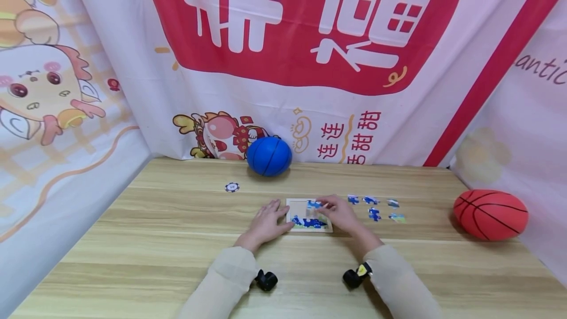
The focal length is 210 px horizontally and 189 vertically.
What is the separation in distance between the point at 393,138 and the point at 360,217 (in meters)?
0.312

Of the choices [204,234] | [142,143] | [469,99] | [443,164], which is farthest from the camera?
[443,164]

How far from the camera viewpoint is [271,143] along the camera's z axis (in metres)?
0.593

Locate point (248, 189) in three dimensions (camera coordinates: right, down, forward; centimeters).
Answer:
(-11.2, 9.5, 61.0)

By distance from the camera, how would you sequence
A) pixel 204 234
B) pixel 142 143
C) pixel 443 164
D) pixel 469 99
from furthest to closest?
pixel 443 164, pixel 142 143, pixel 469 99, pixel 204 234

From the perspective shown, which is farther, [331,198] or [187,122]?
[187,122]

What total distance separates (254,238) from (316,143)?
39.9cm

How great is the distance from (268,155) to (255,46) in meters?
0.293

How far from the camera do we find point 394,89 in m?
0.579

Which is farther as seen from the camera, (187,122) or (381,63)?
(187,122)

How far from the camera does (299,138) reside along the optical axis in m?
0.685

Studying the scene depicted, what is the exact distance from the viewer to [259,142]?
59.9 centimetres

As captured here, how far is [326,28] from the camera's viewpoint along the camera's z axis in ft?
1.589

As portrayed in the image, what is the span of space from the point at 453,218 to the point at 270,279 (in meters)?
0.494

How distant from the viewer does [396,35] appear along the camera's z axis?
0.481 m

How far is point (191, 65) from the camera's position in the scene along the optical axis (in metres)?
0.529

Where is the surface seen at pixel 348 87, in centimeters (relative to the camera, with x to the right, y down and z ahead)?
(16.3, -21.6, 57.6)

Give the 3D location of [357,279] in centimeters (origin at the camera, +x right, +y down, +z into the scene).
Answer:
(12.8, 24.8, 39.4)

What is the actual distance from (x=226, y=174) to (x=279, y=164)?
18.2 cm

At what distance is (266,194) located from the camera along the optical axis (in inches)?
23.55

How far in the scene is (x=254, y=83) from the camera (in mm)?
559

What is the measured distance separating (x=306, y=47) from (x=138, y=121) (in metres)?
0.516

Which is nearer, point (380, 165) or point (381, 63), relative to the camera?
point (381, 63)
